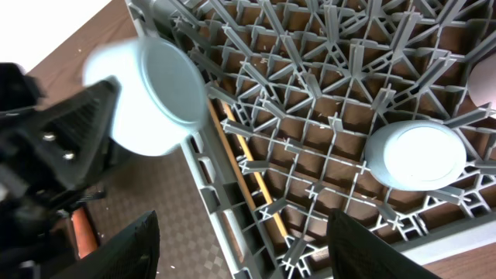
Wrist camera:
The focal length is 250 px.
gripper advance needed to reach the grey pegged plastic rack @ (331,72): 262 mm
gripper line to the grey pegged plastic rack, vertical (wrist cam): up by 13 mm
L/R offset from the gripper to the grey pegged plastic rack: right by 110 mm
